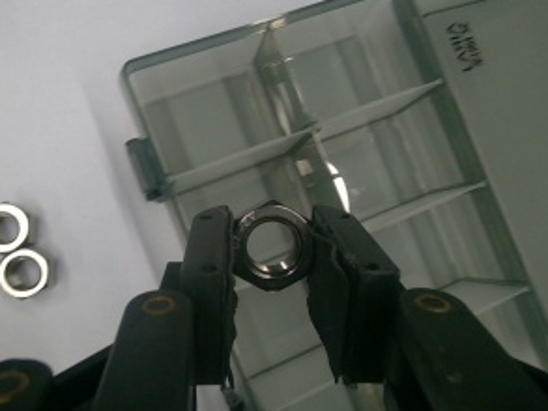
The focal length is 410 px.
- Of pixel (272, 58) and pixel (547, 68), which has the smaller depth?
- Pixel (272, 58)
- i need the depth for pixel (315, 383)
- About 0.169 m
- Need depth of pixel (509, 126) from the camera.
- About 0.232 m
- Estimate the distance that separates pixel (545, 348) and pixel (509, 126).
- About 0.115 m
